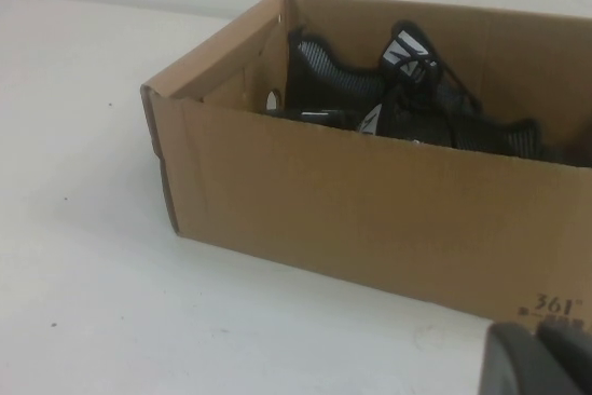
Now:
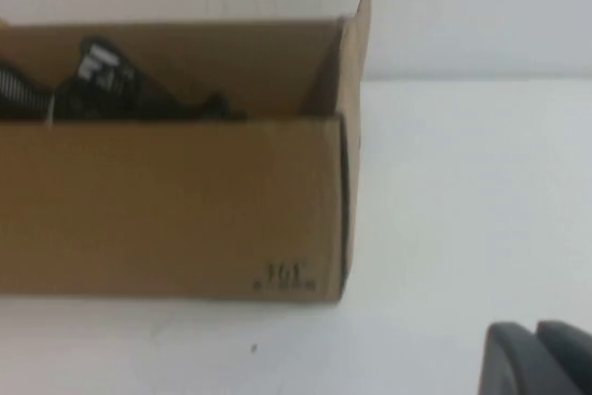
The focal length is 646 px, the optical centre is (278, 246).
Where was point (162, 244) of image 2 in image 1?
[441, 252]
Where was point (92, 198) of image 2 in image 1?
[389, 201]
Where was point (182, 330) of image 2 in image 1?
[441, 331]
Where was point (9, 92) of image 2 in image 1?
[318, 67]
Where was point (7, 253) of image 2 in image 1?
[303, 226]
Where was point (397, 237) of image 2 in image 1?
out of view
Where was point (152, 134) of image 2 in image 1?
[463, 162]
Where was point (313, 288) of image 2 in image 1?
[579, 327]
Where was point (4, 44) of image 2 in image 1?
[319, 16]
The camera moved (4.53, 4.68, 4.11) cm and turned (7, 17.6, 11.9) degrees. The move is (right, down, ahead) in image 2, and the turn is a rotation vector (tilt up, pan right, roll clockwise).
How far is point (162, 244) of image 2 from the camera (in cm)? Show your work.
Same point in image 1: (441, 252)
Lens distortion: small
With the camera's turn undone = (441, 252) rotated by (-7, -17.6, -11.9) degrees = (247, 317)
Shift in x = 247 - 162 = 85 px
Pixels from centre = 247 - 278 = -31 px
Depth = (focal length · move right - pixels from centre · move ahead) / shift = (646 · 4.53 - (-31) · 4.11) / 85 = (2926.38 - (-127.41)) / 85 = 3053.79 / 85 = 35.9 cm
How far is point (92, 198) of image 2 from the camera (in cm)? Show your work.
Same point in image 1: (389, 201)
Lens distortion: small
With the camera's turn undone = (389, 201) rotated by (-7, -17.6, -11.9) degrees = (187, 279)
Shift in x = 187 - 92 = 95 px
Pixels from centre = 187 - 278 = -91 px
Depth = (focal length · move right - pixels from centre · move ahead) / shift = (646 · 4.53 - (-91) · 4.11) / 95 = (2926.38 - (-374.01)) / 95 = 3300.39 / 95 = 34.7 cm
